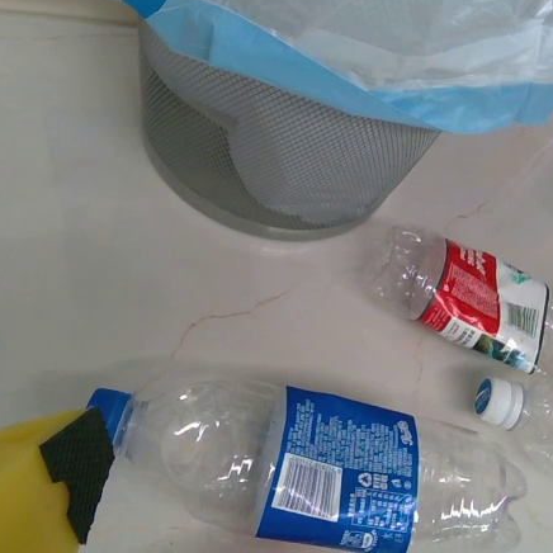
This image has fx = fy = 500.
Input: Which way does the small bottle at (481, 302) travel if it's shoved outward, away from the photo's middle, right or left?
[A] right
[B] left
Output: [A] right
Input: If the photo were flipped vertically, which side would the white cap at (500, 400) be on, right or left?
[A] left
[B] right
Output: [B] right
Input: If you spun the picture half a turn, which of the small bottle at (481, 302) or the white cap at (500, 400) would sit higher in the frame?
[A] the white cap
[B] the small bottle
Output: [A] the white cap
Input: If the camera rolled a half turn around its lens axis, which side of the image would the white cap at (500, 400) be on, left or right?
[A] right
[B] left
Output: [B] left
